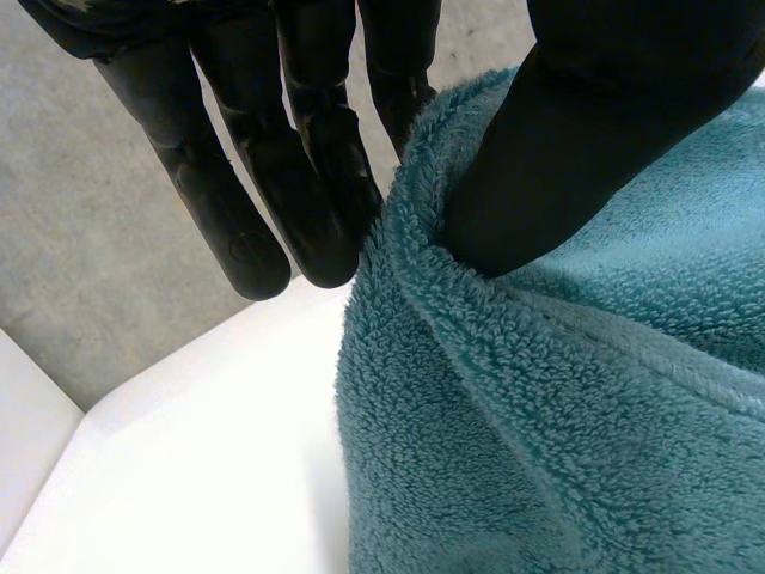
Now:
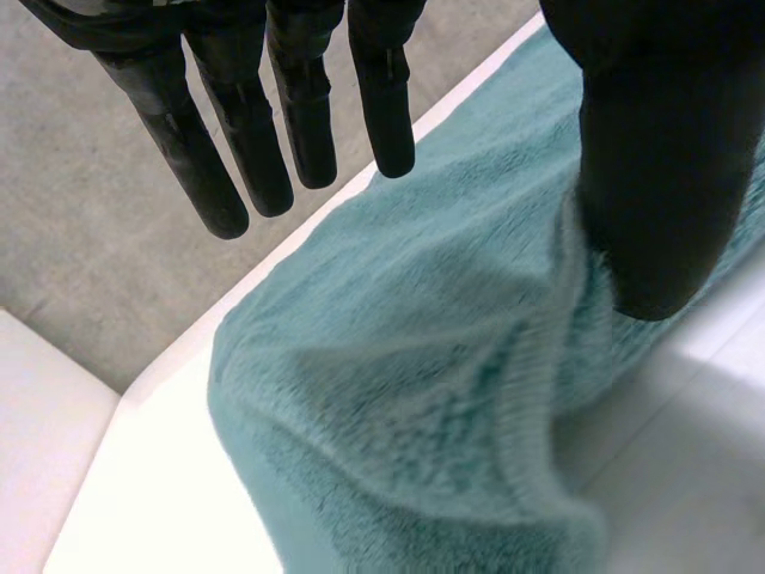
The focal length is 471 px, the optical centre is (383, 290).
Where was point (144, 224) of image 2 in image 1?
[140, 256]
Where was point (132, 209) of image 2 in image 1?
[132, 242]
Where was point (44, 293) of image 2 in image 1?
[31, 304]
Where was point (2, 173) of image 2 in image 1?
[17, 190]
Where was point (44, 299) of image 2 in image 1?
[30, 310]
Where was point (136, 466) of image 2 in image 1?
[85, 511]
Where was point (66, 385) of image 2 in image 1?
[33, 400]
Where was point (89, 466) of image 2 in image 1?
[38, 491]
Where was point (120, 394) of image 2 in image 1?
[83, 410]
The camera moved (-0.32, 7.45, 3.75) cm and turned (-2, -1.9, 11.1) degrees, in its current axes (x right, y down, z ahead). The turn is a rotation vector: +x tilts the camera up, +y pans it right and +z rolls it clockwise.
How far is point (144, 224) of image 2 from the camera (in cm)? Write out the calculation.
Same point in image 1: (140, 256)
Lens distortion: small
Corrected for the turn = (140, 256) rotated by (2, 1.9, -11.1) degrees = (156, 286)
Shift in y = 286 - 224 = 62 px
Pixels from centre = 286 - 290 = -4 px
Depth = (focal length * move down - pixels from centre * move ahead) / shift = (471 * 7.45 - (-4) * 3.75) / 62 = (3508.95 - (-15)) / 62 = 3523.95 / 62 = 56.8 cm
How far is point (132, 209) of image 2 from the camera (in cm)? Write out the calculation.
Same point in image 1: (132, 242)
Lens distortion: small
Corrected for the turn = (132, 242) rotated by (2, 1.9, -11.1) degrees = (145, 273)
Shift in y = 273 - 209 = 64 px
Pixels from centre = 273 - 290 = -17 px
Depth = (focal length * move down - pixels from centre * move ahead) / shift = (471 * 7.45 - (-17) * 3.75) / 64 = (3508.95 - (-63.75)) / 64 = 3572.7 / 64 = 55.8 cm
